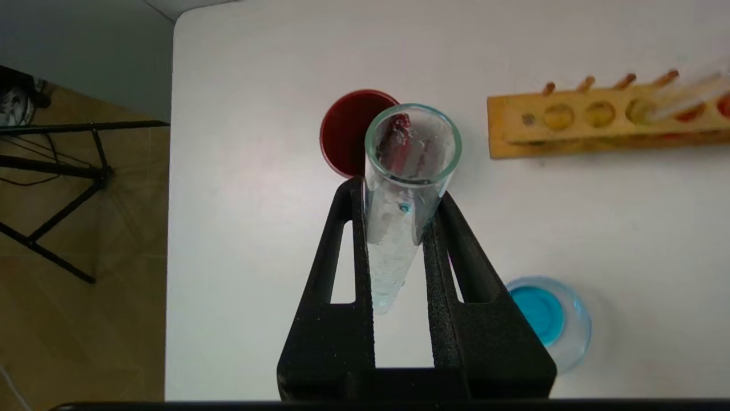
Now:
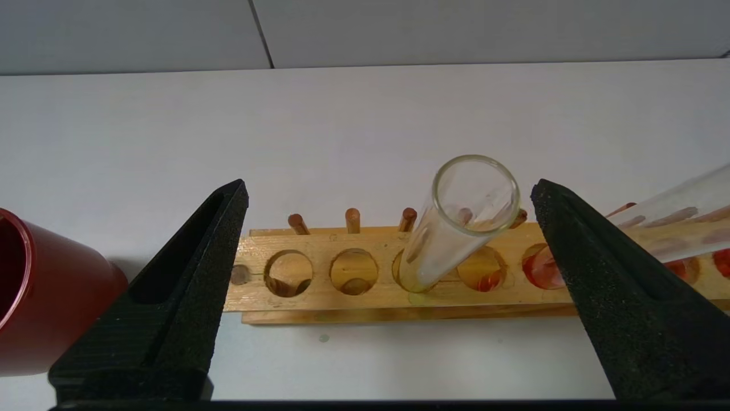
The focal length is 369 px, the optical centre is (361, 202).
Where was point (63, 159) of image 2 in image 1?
[336, 57]
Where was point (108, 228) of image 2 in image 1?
hidden
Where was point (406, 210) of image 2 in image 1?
[629, 72]
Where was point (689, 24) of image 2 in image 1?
out of view
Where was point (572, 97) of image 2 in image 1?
out of view
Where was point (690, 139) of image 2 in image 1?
out of view
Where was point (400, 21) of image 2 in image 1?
out of view
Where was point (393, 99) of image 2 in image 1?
out of view
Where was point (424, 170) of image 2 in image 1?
[616, 41]
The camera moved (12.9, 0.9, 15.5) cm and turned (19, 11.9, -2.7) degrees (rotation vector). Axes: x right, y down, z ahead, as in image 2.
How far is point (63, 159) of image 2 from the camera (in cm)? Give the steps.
Same point in image 1: (336, 57)
Lens distortion: small
With the camera's turn undone = (336, 57) rotated by (-19, -11.9, 2.7) degrees = (265, 181)
Shift in x = 265 - 63 = 202 px
Pixels from centre = 265 - 361 = -96 px
Depth = (focal length · move right - pixels from centre · move ahead) / shift = (369 · 12.9 - (-96) · 15.5) / 202 = (4760.1 - (-1488)) / 202 = 6248.1 / 202 = 30.9 cm
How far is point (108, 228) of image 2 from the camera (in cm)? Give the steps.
Same point in image 1: hidden, so can't triangulate
Depth by eye ≈ 27.8 cm
